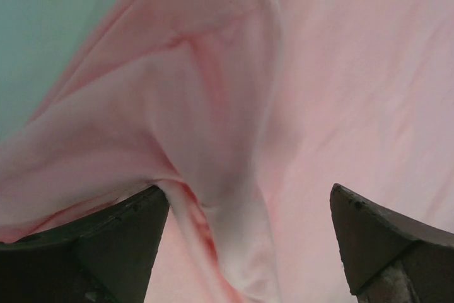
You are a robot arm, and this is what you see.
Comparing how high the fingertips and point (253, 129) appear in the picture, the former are lower.
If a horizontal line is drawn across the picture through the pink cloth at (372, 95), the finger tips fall below it.
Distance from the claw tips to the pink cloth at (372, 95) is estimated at 11.2 centimetres.
